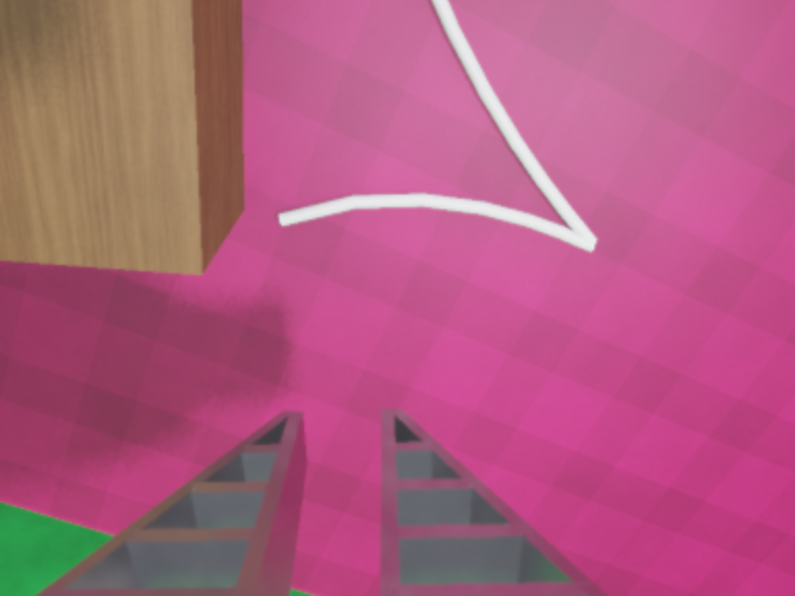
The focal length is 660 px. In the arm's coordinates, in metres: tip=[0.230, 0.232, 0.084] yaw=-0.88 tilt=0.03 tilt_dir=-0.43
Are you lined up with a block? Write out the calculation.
Block: pixel (65, 114)
Going straight down, the gripper lands at: (348, 307)
Offset right in the picture ≈ -0.052 m
Offset up in the picture ≈ 0.065 m
Picture right, in the arm's axes = (cos(yaw), sin(yaw)) = (cos(-0.88), sin(-0.88)) = (0.637, -0.771)
Picture up, in the arm's axes = (-sin(yaw), cos(yaw)) = (0.771, 0.637)
Move = offset right × picture right + offset up × picture up = -0.052 × (0.637, -0.771) + 0.065 × (0.771, 0.637) = (0.017, 0.081) m
Goal = tip + move = (0.230, 0.232) + (0.017, 0.081) = (0.247, 0.313) m
Distance to move = √(0.017² + 0.081²) = 0.083 m
Lined up (within 0.02 m)? 0.083 ≥ 0.02, so no
